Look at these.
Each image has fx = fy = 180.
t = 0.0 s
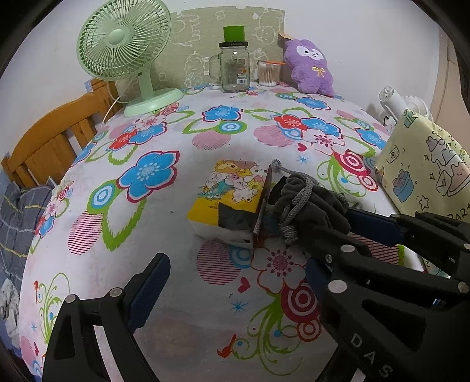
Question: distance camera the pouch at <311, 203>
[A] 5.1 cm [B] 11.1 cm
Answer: [B]

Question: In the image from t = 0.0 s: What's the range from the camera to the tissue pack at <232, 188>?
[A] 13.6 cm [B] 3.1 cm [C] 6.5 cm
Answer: [A]

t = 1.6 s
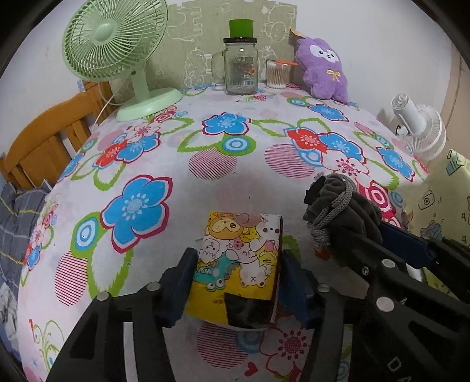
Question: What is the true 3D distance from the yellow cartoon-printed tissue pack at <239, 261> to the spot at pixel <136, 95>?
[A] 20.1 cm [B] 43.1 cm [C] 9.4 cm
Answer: [B]

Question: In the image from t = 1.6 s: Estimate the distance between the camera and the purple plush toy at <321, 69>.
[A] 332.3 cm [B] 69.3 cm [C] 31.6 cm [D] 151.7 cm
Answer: [C]

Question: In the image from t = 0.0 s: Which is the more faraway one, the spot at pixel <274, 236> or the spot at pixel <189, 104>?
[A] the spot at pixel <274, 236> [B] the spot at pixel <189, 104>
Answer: [B]

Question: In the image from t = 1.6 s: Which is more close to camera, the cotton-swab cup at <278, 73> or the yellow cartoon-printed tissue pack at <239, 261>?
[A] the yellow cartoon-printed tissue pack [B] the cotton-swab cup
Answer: [A]

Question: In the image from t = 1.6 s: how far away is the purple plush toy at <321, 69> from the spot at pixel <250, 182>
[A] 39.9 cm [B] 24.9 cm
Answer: [A]

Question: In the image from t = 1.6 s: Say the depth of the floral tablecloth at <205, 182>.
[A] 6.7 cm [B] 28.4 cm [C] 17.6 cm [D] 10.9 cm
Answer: [C]

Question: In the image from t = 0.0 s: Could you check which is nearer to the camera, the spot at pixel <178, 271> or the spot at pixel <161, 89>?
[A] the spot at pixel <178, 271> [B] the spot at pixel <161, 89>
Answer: [A]

